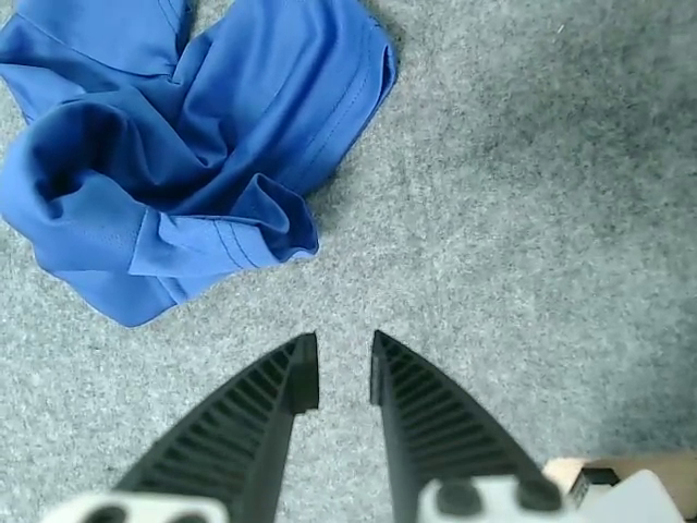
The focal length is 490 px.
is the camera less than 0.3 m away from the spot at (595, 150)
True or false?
True.
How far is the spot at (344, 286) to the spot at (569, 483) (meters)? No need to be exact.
0.14
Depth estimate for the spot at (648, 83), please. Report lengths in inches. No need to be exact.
8
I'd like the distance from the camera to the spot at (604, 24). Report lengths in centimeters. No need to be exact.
21
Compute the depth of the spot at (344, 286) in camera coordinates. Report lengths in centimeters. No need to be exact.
26
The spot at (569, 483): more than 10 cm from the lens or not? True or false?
True.
